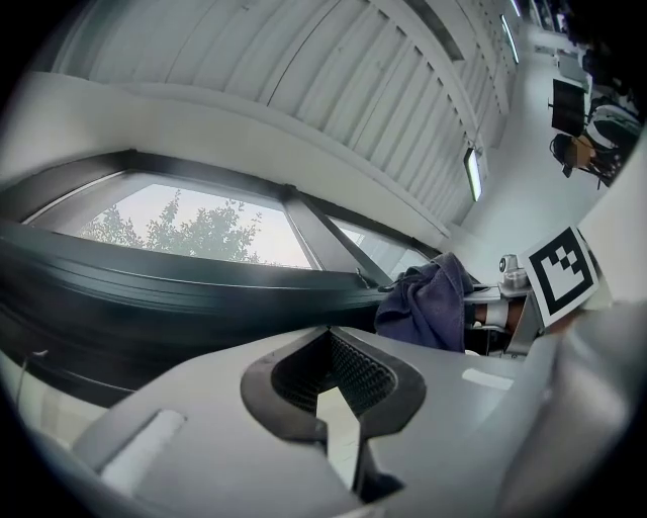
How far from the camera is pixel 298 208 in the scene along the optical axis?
1.943 feet

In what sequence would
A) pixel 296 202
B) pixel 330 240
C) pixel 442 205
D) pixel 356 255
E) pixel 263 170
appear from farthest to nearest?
pixel 442 205 > pixel 263 170 > pixel 296 202 > pixel 330 240 > pixel 356 255

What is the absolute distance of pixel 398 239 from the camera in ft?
4.864

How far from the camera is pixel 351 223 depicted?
1124 mm

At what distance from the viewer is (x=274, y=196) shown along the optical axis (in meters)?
0.802

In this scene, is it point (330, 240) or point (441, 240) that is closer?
point (330, 240)

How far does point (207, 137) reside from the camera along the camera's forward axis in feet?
1.692

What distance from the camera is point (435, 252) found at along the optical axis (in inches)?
76.50

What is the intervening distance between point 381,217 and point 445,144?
1.396m

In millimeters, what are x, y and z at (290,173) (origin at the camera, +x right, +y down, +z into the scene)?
(-198, -476, 807)

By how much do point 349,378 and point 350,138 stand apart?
139.3 centimetres

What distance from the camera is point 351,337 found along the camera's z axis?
0.092 m

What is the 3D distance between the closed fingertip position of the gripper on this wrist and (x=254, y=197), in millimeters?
840

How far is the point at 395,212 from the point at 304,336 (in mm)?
1523

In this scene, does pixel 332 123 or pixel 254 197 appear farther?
pixel 332 123

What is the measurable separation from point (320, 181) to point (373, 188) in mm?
452

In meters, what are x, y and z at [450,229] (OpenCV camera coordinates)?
(2.348, -0.504, 2.373)

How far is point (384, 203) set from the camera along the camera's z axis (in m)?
1.245

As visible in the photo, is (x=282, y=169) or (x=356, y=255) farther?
(x=282, y=169)

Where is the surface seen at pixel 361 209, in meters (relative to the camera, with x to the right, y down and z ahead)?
(0.291, -0.370, 1.178)

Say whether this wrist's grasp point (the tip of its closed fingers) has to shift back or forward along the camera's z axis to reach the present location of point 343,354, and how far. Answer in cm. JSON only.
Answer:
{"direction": "back", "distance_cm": 2.1}

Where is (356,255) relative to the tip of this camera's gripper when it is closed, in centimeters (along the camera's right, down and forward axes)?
(5.3, -5.5, 18.3)

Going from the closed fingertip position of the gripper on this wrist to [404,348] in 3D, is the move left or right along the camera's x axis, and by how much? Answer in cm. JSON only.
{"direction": "right", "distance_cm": 3.7}

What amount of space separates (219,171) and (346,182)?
77.3 centimetres

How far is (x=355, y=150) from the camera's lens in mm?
1101

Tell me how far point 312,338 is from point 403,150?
5.821 ft

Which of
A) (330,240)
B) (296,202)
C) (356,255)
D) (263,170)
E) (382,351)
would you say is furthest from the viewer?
(263,170)
